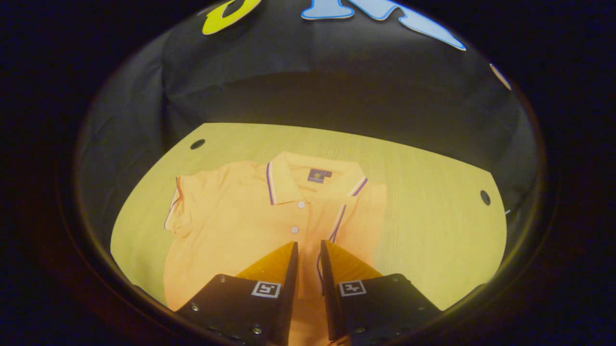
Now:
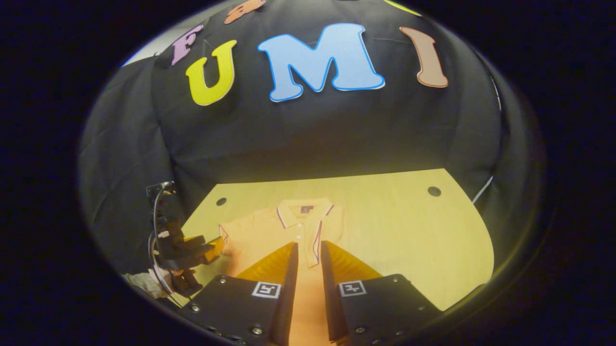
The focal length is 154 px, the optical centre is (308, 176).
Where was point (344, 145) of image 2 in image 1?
[401, 93]
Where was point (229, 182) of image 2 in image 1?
[218, 121]
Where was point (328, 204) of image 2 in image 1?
[359, 175]
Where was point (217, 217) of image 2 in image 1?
[182, 165]
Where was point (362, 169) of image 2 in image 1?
[410, 137]
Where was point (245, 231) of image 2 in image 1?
[207, 195]
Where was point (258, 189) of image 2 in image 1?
[251, 133]
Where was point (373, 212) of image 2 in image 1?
[425, 207]
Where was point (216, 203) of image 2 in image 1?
[191, 146]
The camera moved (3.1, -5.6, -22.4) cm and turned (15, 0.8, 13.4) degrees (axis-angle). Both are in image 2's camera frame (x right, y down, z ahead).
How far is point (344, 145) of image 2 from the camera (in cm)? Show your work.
In image 1: (401, 93)
Lens distortion: too large to triangulate
Depth: about 52.7 cm
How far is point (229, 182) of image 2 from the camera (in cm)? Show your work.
In image 1: (218, 121)
Lens distortion: too large to triangulate
Depth: about 73.6 cm
